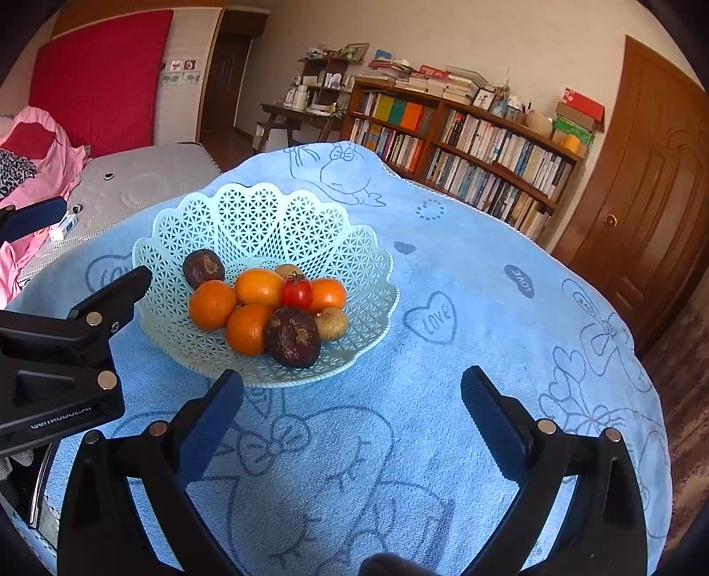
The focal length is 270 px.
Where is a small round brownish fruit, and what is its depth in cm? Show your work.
Location: (291, 331)
Edge pixels: (293, 306), (293, 367)
Apparent size = 367 − 306 = 61 px
True size ≈ 4.0 cm
Depth = focal length × true size ÷ apparent size = 270 × 4.0 ÷ 61 = 17.7 cm
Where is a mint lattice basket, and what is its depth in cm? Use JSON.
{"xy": [257, 227], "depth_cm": 27.6}
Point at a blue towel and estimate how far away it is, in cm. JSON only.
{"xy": [348, 466], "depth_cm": 14.9}
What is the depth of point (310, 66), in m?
2.12
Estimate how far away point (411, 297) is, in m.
0.29
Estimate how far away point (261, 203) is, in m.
0.27
